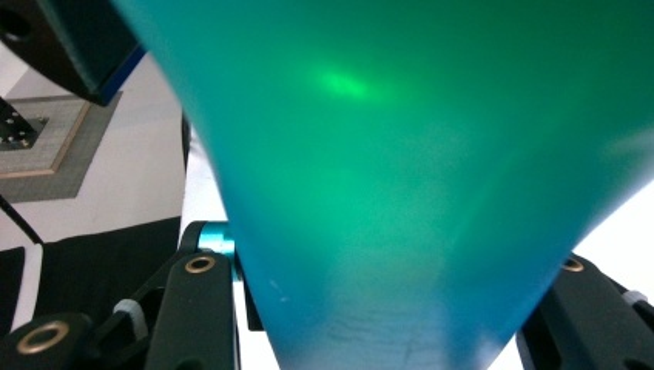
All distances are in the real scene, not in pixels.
how far is it the point at x=56, y=224 to the point at x=634, y=199
Say it as you would aloud. one hundred thirty-two centimetres
depth from camera for the point at x=634, y=199
Say it as you would aloud. thirty-two centimetres
At what distance from the camera does the point at x=90, y=154 appear? Say it as you would aloud. one hundred twenty-two centimetres
Looking at this photo, what's the depth of the point at x=16, y=165? Say it as you would aloud. one hundred sixteen centimetres
How much distance lies between the point at x=16, y=165 and the point at x=188, y=174, point to point? Say it as you would aloud. one hundred twenty-four centimetres
Which sits in front relative to the camera, the point at x=56, y=224 or the point at x=39, y=117? the point at x=56, y=224
Tell me how far into the scene the point at x=36, y=201 sits, measured from the camera. Say it as you would aloud. one hundred eight centimetres
How far back from the lens is the point at x=188, y=174? Say it as you would aloud. thirty-five centimetres
